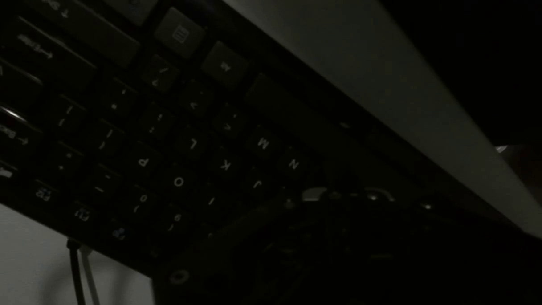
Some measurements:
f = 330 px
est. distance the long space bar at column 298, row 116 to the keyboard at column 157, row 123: 0.067 meters.
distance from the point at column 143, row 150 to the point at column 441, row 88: 0.161 meters.
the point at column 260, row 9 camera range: 0.159 meters.
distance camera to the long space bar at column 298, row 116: 0.163 meters.
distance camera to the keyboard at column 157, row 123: 0.153 meters.
